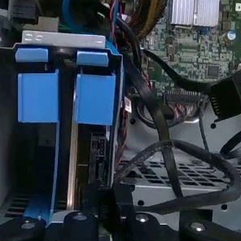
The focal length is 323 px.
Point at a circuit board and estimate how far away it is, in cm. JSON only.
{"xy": [199, 50], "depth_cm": 30.6}
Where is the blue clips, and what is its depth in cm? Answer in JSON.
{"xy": [97, 99], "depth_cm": 17.1}
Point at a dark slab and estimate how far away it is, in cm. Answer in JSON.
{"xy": [86, 147], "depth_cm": 17.7}
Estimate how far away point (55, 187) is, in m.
0.21
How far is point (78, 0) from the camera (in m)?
0.24
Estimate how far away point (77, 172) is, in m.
0.18
